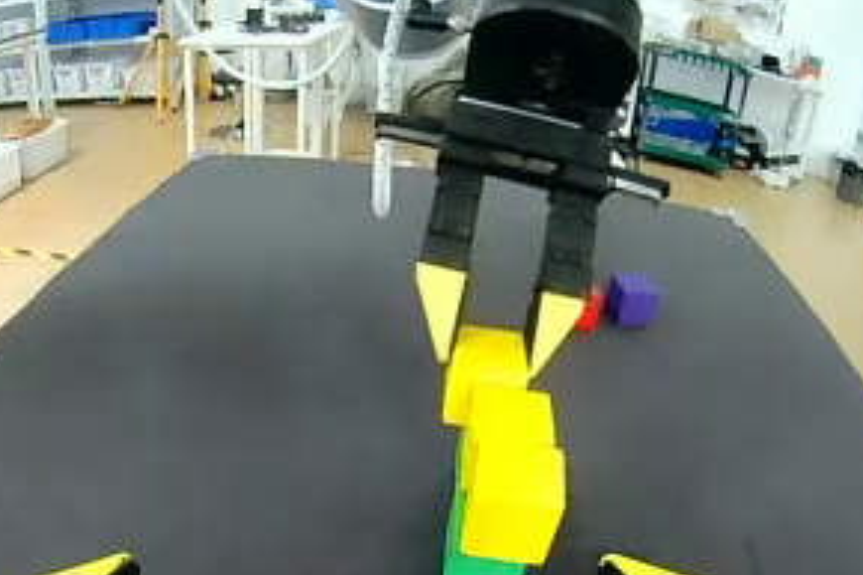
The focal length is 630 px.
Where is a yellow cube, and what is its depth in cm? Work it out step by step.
Location: (486, 359)
Edge pixels: (446, 373), (526, 383)
Span in the image = √((526 - 446)² + (383 - 373)²) = 81 px
True span ≈ 3.2 cm
Distance = focal length · true span / span in the image = 630 · 3.2 / 81 = 24.9 cm
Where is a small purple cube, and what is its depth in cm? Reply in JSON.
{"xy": [632, 293], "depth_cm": 44.8}
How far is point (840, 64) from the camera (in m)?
3.566
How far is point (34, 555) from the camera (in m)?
0.252
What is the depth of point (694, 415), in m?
0.374
